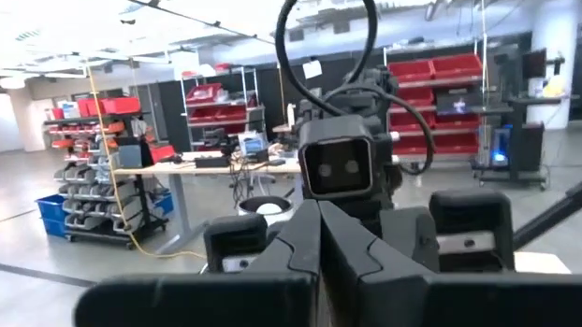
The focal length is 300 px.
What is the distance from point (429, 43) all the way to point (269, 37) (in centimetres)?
248.6

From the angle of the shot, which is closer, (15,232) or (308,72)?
(15,232)

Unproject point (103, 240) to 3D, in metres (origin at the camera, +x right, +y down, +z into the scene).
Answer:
(-1.884, 0.774, 3.008)

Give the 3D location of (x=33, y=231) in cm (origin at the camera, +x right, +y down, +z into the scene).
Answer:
(-294.3, 77.4, 341.1)

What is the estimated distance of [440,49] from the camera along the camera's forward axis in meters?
4.240

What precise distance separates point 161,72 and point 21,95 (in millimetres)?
2229

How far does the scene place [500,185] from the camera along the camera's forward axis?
340.8 cm

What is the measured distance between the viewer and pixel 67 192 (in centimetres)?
299.8

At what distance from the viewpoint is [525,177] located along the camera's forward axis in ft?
10.907

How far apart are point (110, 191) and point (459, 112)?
4.030 m

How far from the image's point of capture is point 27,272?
8.347ft

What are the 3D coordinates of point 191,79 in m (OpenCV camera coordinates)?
(-1.715, -1.440, 5.193)

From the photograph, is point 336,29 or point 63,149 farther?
point 336,29

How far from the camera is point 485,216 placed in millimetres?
180

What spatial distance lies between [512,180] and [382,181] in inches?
158.31

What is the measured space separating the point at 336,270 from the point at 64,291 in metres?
2.889

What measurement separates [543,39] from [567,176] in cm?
193.6

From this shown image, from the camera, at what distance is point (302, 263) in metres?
0.063

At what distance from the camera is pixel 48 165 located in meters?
5.141

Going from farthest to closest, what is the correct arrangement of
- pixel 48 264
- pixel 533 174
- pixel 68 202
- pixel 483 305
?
pixel 533 174
pixel 68 202
pixel 48 264
pixel 483 305

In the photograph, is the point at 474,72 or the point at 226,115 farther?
the point at 226,115

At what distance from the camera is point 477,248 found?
0.184m

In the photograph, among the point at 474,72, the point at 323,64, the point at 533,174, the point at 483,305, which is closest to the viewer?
the point at 483,305
